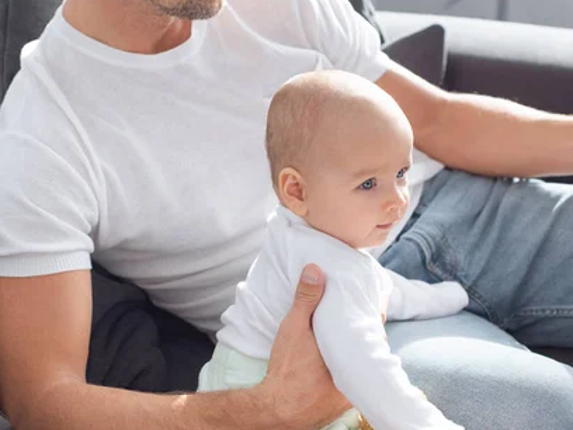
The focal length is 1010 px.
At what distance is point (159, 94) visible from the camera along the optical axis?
4.65ft

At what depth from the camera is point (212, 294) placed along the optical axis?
1.48 metres

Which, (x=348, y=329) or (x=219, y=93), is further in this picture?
(x=219, y=93)

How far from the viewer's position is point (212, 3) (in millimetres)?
1377

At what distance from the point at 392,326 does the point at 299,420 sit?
25 cm

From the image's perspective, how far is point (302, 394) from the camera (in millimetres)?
1149

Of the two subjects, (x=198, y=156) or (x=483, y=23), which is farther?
(x=483, y=23)

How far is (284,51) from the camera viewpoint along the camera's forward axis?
152 cm

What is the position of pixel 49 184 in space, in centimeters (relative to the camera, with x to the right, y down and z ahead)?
(-30, -4, 128)

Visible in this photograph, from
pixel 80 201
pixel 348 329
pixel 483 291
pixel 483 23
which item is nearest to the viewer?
pixel 348 329

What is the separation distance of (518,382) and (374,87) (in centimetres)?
39

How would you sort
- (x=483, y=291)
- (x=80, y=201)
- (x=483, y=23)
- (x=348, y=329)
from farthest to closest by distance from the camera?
(x=483, y=23)
(x=483, y=291)
(x=80, y=201)
(x=348, y=329)

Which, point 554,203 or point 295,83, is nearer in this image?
point 295,83

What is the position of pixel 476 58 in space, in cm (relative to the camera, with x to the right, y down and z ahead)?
(36, -29, 189)

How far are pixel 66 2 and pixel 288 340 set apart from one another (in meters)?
0.62

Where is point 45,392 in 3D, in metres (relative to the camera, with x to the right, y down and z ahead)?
(-0.29, 0.21, 1.21)

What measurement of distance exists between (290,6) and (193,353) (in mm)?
549

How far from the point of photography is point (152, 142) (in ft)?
4.58

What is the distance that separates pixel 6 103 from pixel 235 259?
0.38 m

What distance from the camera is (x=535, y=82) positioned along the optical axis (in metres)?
1.85

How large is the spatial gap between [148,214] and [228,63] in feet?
0.86

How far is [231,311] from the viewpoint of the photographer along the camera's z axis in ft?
4.12

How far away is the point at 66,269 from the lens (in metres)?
1.26
